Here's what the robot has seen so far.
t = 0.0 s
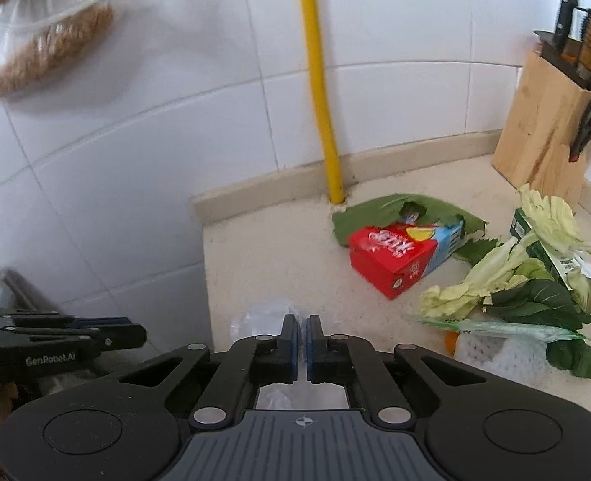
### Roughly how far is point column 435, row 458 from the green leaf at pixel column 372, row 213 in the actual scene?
31.2 centimetres

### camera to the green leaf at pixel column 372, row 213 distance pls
33.9 centimetres

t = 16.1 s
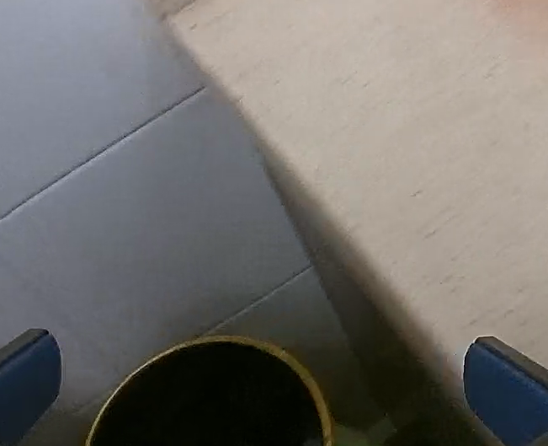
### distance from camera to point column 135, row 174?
48.6 centimetres

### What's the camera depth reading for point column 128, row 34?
41.6 centimetres

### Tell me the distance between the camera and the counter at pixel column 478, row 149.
24.0 centimetres

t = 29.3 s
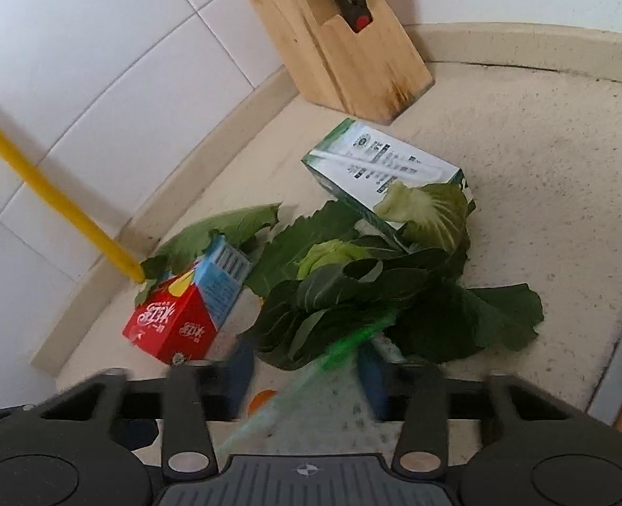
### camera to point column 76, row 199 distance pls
38.0 centimetres

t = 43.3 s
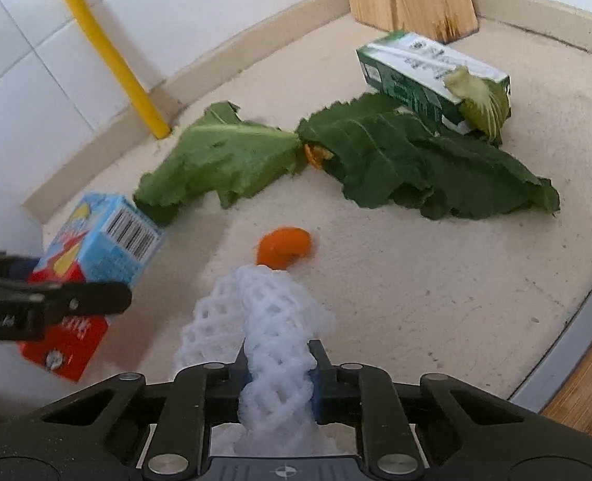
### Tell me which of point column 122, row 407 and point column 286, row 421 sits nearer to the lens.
point column 122, row 407

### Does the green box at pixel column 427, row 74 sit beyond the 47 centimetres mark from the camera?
nope

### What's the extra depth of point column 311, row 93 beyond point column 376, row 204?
11.7 centimetres

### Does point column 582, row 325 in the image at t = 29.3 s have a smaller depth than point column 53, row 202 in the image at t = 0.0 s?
yep

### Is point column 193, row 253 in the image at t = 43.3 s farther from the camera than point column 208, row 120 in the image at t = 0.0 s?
nope

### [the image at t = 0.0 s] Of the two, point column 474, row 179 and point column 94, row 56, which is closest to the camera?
point column 94, row 56

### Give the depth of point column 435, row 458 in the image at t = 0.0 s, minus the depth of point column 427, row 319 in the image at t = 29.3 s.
-15.5 centimetres

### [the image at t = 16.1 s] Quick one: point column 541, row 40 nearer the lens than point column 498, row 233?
nope

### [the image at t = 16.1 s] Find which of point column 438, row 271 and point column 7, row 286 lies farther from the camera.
point column 7, row 286

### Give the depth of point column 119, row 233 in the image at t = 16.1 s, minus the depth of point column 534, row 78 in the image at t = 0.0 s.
23.1 centimetres

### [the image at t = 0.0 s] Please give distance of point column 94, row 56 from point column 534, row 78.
54.1 centimetres

